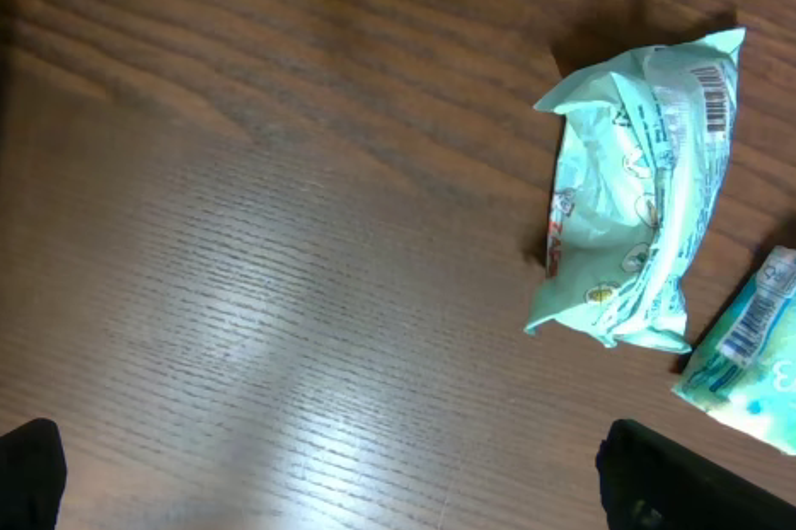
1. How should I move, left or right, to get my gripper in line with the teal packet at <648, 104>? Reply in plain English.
Relative to the gripper, the teal packet at <648, 104> is on the right.
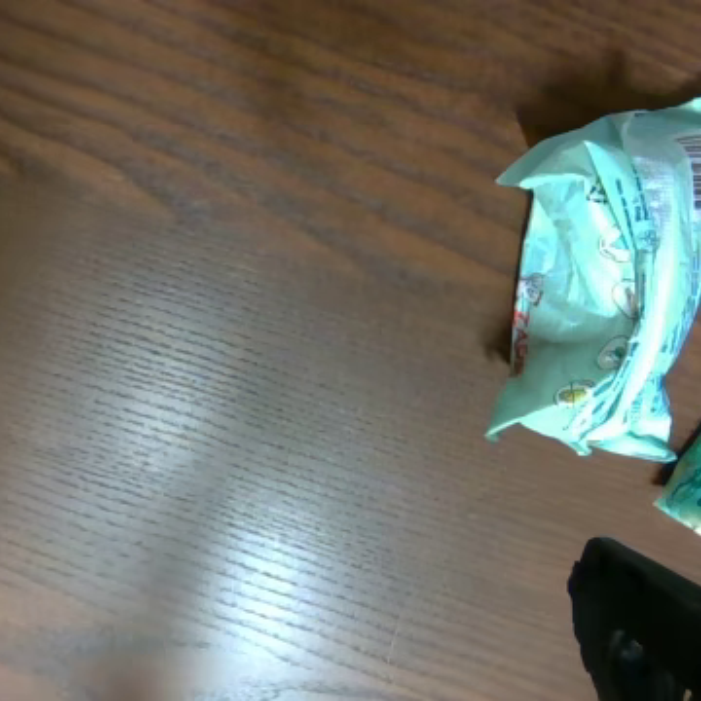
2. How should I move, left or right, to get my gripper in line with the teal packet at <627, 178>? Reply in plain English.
Relative to the gripper, the teal packet at <627, 178> is on the right.
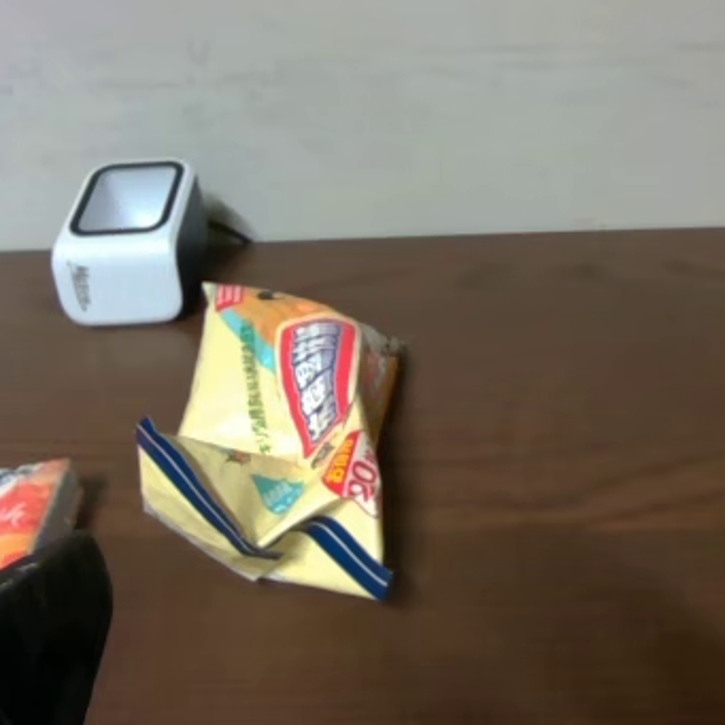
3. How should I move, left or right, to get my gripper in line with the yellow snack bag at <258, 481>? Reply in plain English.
Relative to the gripper, the yellow snack bag at <258, 481> is on the left.
